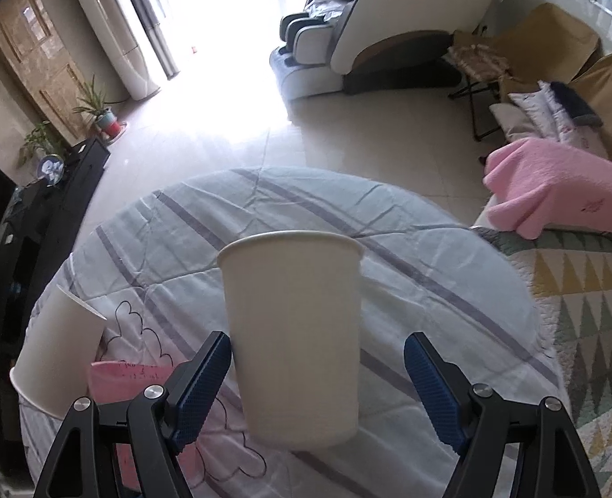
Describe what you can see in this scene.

A gripper with two dark fingers is held over a round table covered with a pale striped cloth, with an upside-down white cup between the fingers and another white cup and a pink item to the left. Around the table is a room with a shiny tiled floor, a massage chair, potted plants, a dark low cabinet and a seat with a patterned cover.

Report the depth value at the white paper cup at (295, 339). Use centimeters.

9.9

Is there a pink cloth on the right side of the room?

Yes, a pink cloth is lying on the right side.

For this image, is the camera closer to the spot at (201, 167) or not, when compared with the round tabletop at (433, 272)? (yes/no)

No.

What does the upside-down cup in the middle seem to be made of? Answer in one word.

Paper

